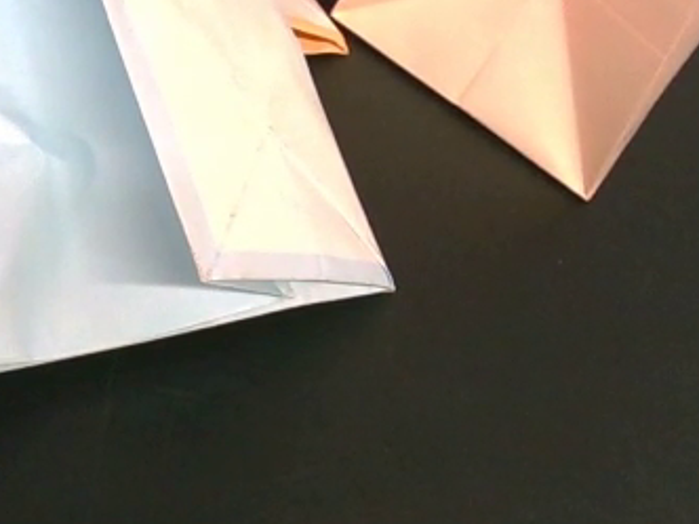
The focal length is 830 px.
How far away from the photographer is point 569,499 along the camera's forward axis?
0.910ft

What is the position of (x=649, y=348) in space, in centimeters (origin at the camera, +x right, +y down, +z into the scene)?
(12.4, 3.6, 34.1)

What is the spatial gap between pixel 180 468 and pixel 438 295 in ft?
0.413

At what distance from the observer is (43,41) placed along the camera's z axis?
266 mm

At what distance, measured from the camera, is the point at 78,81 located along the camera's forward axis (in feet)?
0.877

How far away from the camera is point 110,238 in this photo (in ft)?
0.820

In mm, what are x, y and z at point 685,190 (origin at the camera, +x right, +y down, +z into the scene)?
(171, -36, 427)

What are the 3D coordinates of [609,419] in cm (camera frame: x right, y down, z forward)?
(9.7, 5.9, 30.7)

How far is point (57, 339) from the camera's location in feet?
0.748

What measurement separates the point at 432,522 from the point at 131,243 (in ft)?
0.418

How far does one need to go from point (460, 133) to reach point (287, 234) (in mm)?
160

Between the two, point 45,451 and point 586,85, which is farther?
point 586,85

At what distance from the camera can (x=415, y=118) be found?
0.384 metres

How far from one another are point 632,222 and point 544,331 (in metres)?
0.100

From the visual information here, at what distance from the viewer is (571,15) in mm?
367

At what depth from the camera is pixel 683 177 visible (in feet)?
1.423

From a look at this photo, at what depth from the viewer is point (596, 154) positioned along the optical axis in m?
0.386

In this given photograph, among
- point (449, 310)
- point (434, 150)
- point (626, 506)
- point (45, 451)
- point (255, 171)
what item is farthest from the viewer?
point (434, 150)

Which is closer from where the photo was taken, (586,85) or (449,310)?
(449,310)

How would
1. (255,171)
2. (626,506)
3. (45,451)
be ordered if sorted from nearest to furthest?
(45,451) < (255,171) < (626,506)

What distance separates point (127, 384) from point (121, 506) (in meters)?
0.039

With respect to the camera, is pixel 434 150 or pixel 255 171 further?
pixel 434 150

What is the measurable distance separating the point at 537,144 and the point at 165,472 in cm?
24.0
